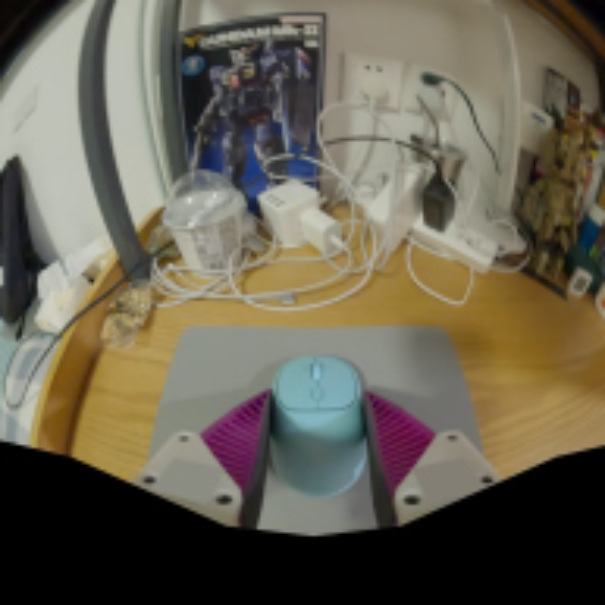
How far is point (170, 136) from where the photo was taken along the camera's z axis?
300mm

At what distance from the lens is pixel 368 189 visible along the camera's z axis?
1.315 feet

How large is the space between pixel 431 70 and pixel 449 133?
0.372ft

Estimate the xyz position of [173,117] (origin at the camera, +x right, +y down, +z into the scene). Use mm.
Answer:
(-177, -244, 274)

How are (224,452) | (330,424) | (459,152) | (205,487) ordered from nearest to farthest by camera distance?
(205,487)
(224,452)
(330,424)
(459,152)

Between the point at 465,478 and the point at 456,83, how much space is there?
1.563 feet

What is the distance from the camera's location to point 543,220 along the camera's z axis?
0.288m

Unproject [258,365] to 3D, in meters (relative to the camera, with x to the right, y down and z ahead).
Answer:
(-0.038, 0.054, 0.230)

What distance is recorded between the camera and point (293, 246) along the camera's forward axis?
34.3 centimetres

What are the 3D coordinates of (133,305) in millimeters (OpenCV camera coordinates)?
(-184, 6, 257)

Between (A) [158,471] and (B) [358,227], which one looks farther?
(B) [358,227]

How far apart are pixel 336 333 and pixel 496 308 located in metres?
0.199

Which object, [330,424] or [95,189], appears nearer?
[330,424]

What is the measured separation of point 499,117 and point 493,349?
1.268ft

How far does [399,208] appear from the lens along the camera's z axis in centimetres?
28.2

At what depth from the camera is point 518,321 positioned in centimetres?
24.9

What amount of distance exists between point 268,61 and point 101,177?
0.742ft

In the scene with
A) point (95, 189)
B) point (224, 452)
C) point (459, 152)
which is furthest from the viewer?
point (459, 152)

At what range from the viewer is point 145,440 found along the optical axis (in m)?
0.177

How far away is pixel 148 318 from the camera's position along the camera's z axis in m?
0.268

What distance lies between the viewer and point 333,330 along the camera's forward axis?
25.4cm

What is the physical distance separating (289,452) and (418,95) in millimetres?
444

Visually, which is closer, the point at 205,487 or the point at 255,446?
the point at 205,487
